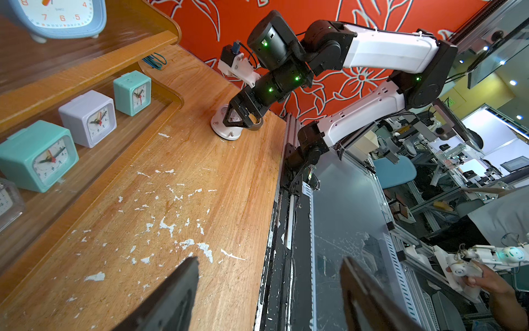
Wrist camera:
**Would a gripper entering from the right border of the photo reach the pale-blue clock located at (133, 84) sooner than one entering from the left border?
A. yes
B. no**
B

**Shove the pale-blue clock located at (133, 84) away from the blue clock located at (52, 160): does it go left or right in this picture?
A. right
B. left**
A

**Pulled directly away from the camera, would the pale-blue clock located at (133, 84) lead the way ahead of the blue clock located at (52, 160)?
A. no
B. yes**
B

